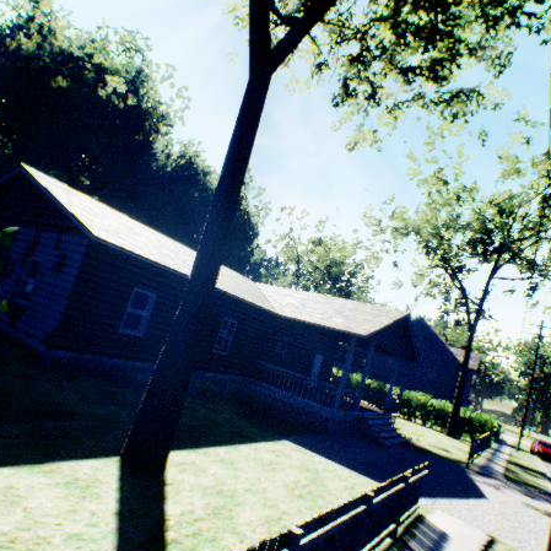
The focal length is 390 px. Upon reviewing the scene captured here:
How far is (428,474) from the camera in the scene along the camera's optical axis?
1506 centimetres

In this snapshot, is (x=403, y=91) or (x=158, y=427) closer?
(x=158, y=427)

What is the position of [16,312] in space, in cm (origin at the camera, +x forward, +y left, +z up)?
(1271, 854, -124)

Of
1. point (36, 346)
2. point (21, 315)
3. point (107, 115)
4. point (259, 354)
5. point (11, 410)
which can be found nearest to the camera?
point (11, 410)

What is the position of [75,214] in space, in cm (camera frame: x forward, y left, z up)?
(1155, 595, 179)

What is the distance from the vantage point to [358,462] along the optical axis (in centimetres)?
1361

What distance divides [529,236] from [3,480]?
33.1 m

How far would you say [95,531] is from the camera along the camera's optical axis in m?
5.15

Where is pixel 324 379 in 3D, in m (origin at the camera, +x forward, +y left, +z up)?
(27.09, -3.34, -7.27)

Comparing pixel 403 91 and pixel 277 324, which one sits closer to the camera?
pixel 403 91

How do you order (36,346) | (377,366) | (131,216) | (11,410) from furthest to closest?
(131,216)
(377,366)
(36,346)
(11,410)

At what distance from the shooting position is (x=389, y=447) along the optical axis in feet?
60.2

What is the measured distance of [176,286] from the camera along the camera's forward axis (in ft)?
48.6

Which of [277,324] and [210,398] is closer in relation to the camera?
[210,398]

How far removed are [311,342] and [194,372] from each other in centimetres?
1014

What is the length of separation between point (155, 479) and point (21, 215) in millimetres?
11957

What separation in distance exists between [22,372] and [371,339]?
14.1 meters

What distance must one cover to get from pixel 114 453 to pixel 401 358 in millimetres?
21239

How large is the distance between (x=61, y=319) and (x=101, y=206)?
666 centimetres

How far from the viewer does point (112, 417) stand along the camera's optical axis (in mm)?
10172

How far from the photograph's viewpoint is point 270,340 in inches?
817

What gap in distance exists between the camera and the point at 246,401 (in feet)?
61.2

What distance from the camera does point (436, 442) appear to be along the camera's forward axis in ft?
83.1
